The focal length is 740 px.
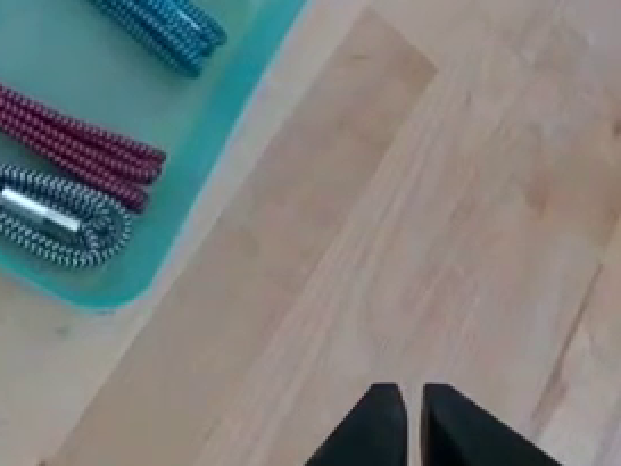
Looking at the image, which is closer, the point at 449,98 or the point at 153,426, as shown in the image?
the point at 153,426

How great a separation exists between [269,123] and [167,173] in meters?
0.055

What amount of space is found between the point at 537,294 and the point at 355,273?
0.110 meters

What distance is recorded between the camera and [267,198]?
32.7 cm

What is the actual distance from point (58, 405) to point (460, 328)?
189 mm

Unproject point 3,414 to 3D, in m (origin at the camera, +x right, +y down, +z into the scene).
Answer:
(-0.110, 0.066, 0.264)

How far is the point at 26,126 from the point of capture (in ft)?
0.886

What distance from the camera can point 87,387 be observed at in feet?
0.916

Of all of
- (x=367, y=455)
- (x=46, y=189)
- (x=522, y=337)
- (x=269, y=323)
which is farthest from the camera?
(x=522, y=337)

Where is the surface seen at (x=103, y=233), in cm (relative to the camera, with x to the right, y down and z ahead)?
(-7.7, 0.0, 28.0)

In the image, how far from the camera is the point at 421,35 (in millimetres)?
382

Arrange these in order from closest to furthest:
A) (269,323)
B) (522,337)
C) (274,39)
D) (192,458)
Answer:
(192,458) < (269,323) < (274,39) < (522,337)

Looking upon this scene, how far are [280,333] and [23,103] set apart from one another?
0.444 ft

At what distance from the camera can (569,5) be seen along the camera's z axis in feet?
1.432

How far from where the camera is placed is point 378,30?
0.371 metres

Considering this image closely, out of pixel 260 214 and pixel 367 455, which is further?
pixel 260 214

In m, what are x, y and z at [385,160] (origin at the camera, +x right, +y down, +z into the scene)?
(0.037, -0.035, 0.358)

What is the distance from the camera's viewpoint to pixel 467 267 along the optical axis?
36.7 centimetres

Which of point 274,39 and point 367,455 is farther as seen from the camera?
point 274,39

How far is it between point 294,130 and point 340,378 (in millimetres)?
114

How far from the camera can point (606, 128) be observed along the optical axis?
1.412 ft

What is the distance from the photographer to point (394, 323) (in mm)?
343

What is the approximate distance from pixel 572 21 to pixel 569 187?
10.2cm
